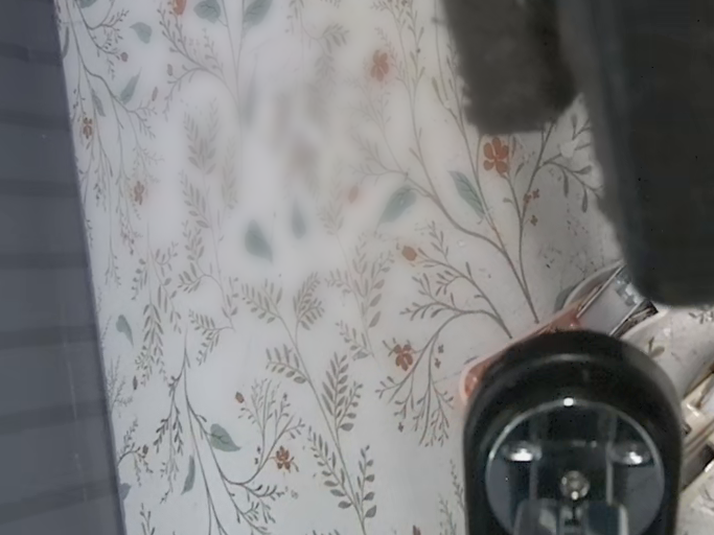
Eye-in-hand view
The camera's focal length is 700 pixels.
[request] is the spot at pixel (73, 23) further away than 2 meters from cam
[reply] nope
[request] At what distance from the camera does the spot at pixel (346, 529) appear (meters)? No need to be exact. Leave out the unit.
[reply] 0.39
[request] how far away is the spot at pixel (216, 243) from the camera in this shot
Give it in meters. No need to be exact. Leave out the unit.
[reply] 0.48
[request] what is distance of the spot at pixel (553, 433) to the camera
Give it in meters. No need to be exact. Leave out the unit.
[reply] 0.11
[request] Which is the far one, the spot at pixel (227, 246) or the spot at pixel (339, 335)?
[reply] spot at pixel (227, 246)
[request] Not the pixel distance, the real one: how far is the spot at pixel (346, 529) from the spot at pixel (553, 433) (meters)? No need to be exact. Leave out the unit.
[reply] 0.31
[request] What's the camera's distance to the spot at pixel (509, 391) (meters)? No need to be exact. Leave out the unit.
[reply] 0.11
